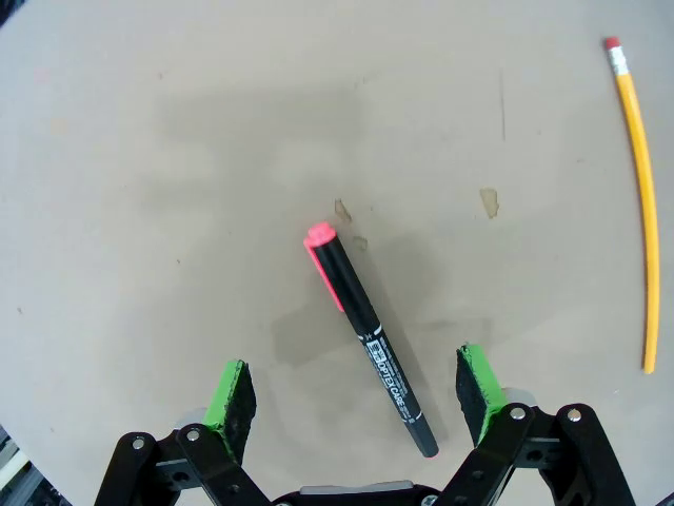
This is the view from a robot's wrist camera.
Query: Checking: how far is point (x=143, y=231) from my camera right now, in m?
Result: Relative to the camera, point (x=143, y=231) sits at a depth of 0.150 m.
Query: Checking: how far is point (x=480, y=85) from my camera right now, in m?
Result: Relative to the camera, point (x=480, y=85) sits at a depth of 0.130 m.
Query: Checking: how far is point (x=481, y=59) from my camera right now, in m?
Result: Relative to the camera, point (x=481, y=59) sits at a depth of 0.127 m.
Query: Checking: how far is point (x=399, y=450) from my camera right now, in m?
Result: Relative to the camera, point (x=399, y=450) sits at a depth of 0.185 m.
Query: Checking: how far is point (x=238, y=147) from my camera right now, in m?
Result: Relative to the camera, point (x=238, y=147) sits at a depth of 0.139 m.
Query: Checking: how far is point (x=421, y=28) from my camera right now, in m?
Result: Relative to the camera, point (x=421, y=28) sits at a depth of 0.124 m.
